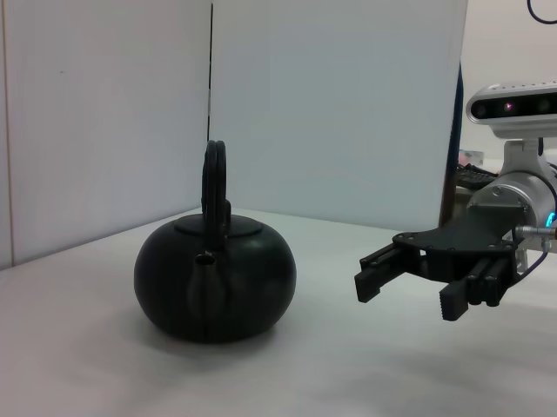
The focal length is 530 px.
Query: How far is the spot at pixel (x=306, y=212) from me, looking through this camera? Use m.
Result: Somewhere near 0.894 m.
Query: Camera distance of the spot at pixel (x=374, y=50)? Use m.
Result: Close to 0.795 m.
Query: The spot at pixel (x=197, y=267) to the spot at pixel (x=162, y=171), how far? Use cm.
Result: My estimate is 48.5 cm.
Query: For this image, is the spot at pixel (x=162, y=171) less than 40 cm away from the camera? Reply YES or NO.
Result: NO
